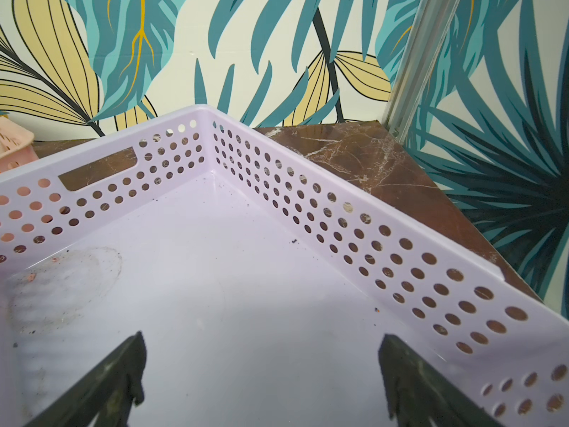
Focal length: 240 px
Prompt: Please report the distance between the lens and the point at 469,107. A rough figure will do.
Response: 344 mm.

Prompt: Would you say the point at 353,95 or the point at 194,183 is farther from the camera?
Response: The point at 353,95.

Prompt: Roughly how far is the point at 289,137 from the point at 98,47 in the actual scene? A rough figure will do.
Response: 308 mm.

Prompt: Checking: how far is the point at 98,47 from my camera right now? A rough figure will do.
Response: 320 mm.

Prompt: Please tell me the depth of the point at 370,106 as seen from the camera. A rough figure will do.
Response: 462 mm.

